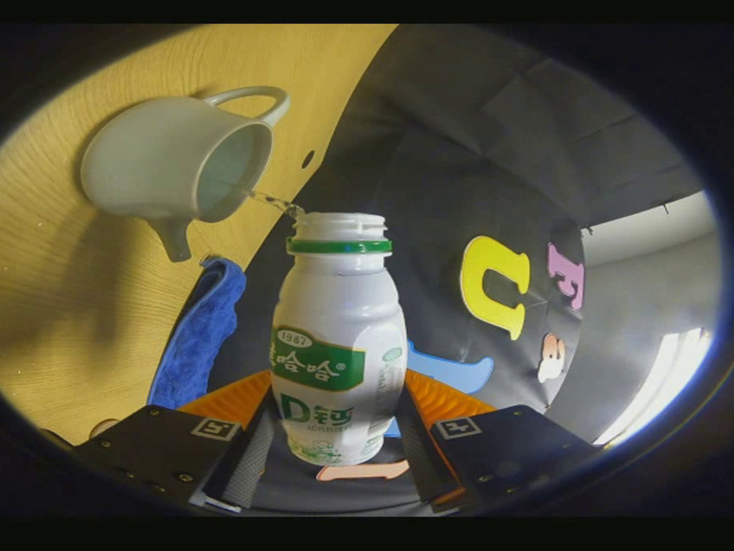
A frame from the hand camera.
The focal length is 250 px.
Q1. For this image, is pixel 489,146 less than 100 cm away from the camera?
A1. Yes

Q2. Say the depth of pixel 397,316. (Unit: centimeters)
A2. 9.9 cm, roughly.

Q3. between pixel 410,154 and pixel 364,310 which is further from camera
A3. It would be pixel 410,154.

Q4. What depth does the camera see pixel 379,158 at (centimeters)?
A4. It's roughly 59.7 cm from the lens.

Q5. Quick check: how far is pixel 489,146 from pixel 364,310 (centimeters)?
A5. Approximately 82.2 cm.

Q6. Pixel 417,180 — depth (centimeters)?
A6. Estimated at 62.5 cm.

Q7. How far does pixel 372,179 lie from the point of view of this shot (centimeters)?
A7. Depth: 61.7 cm.

